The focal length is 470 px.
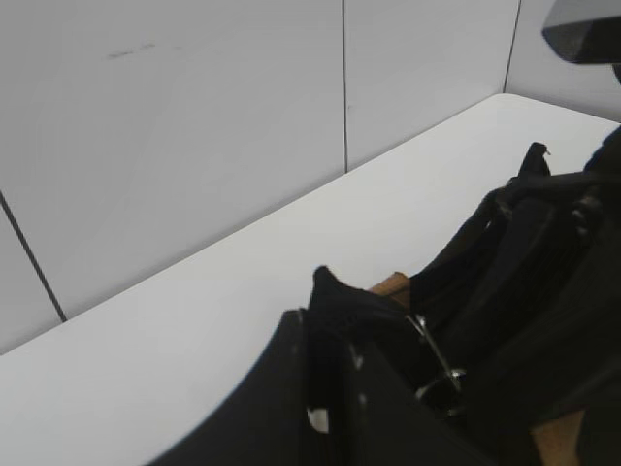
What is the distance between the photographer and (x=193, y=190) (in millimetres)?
478

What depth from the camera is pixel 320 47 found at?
49.6 centimetres

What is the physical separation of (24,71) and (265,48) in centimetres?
20.4

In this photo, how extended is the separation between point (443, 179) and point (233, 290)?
0.29m

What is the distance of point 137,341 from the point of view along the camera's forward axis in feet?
1.37

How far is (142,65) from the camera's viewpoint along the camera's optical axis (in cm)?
39.1

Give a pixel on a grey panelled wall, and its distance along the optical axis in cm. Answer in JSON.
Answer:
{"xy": [194, 117], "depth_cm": 44.2}

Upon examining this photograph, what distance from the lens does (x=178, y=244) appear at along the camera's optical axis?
497 mm

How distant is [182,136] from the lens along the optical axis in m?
0.44

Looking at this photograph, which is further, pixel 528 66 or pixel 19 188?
pixel 528 66

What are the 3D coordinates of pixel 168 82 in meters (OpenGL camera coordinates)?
(-0.125, 0.119, -0.412)

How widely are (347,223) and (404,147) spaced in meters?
0.18

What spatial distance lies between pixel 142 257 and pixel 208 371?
0.488 feet

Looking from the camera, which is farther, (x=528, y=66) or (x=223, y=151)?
(x=528, y=66)

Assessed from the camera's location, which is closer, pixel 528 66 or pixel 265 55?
pixel 265 55

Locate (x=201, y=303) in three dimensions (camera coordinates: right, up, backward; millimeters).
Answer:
(-106, -79, -450)

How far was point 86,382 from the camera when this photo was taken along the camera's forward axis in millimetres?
387

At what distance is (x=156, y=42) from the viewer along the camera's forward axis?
389 mm
